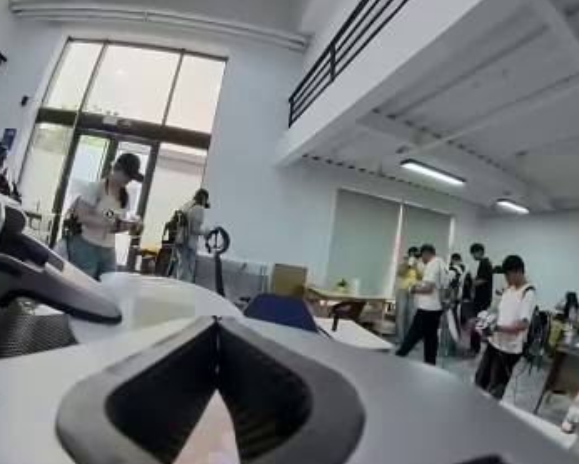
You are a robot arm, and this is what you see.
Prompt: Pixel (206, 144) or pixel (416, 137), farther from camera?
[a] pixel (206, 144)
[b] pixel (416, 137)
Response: [a]

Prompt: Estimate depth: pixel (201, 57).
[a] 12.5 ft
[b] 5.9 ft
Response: [a]

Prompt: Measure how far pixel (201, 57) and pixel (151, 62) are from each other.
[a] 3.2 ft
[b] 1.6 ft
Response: [a]

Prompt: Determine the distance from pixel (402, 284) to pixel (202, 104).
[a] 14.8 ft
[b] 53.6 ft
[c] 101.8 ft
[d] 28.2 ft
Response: [a]

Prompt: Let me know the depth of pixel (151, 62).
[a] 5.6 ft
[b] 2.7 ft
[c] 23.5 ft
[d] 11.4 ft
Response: [d]

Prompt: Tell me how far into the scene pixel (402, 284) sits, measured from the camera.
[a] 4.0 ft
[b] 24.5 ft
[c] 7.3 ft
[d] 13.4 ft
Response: [d]

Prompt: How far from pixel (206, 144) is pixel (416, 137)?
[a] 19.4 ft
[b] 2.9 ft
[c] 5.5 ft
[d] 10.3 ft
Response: [d]

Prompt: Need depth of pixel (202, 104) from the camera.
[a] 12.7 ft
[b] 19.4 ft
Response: [a]

